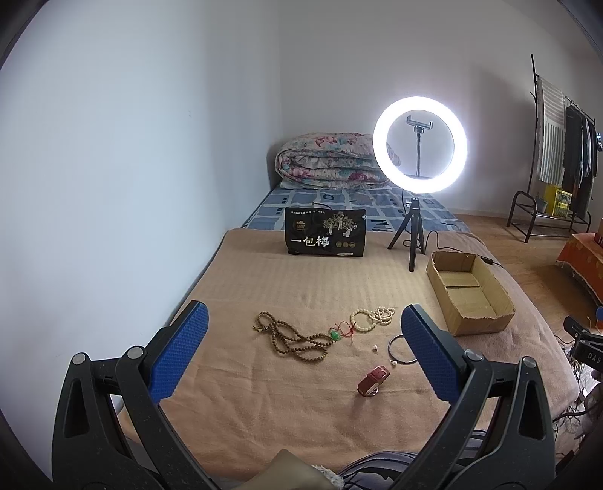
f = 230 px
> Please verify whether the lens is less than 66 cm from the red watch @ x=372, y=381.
Yep
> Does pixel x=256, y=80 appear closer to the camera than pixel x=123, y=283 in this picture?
Nope
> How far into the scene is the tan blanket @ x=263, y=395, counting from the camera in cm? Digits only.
31.5
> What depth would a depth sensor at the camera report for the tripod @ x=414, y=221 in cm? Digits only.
60.3
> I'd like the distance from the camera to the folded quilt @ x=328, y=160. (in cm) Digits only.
129.9
